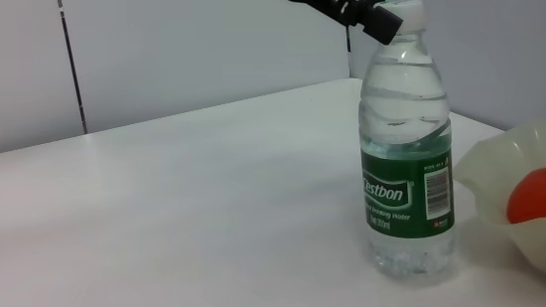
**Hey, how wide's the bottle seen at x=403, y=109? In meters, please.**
0.057 m

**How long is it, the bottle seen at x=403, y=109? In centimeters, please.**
Roughly 18.2 cm at its longest.

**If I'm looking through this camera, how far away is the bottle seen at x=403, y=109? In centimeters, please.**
37.0 cm or so.

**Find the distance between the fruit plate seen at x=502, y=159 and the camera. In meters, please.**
Approximately 0.462 m.

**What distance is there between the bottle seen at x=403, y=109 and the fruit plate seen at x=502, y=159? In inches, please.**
About 5.4 in apart.

